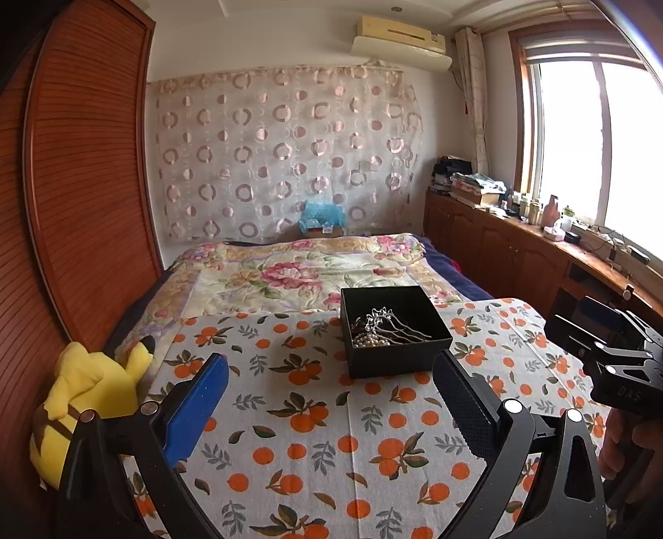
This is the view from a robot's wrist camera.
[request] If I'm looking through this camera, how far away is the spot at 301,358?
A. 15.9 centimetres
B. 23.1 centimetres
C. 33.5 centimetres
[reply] C.
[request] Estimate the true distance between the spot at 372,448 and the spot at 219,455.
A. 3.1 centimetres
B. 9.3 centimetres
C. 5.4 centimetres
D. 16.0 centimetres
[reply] D.
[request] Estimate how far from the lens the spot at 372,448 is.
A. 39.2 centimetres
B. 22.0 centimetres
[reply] B.
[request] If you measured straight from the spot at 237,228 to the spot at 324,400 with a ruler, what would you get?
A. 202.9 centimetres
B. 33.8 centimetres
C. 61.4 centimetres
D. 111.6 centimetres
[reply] A.
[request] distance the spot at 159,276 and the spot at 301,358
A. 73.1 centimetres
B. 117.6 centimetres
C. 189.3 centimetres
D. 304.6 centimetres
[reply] B.
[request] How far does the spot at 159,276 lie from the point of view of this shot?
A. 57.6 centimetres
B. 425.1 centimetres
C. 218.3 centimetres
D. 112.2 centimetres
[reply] D.
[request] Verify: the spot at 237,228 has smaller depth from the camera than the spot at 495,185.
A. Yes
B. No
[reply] B.
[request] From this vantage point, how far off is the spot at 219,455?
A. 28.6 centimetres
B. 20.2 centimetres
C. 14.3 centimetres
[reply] B.
